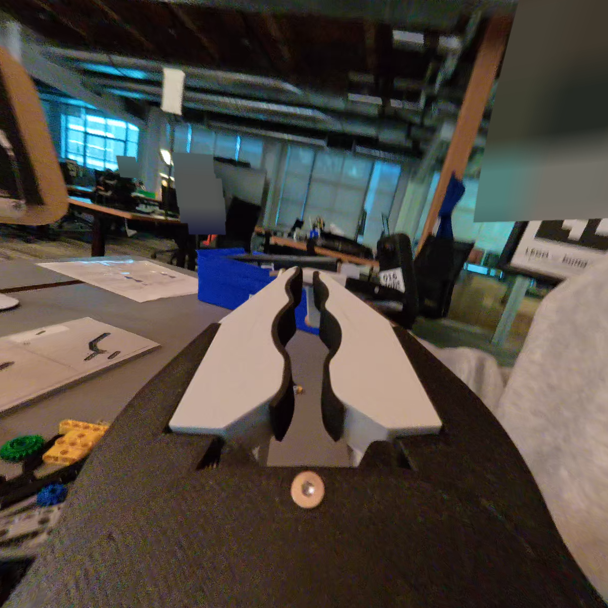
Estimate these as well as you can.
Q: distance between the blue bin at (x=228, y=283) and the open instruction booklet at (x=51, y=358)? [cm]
about 29.6 centimetres
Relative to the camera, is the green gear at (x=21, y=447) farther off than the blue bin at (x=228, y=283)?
no
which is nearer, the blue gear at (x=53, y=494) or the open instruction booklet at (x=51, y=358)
the blue gear
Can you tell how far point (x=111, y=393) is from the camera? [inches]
about 10.9 inches
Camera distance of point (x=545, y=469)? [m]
about 0.202 metres
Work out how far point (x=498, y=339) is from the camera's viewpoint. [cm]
about 363.0 centimetres
